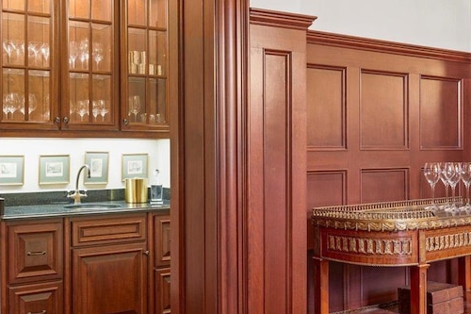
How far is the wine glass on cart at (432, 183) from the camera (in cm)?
324.8
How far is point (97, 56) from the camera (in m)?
4.324
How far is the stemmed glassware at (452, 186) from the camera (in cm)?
294.9
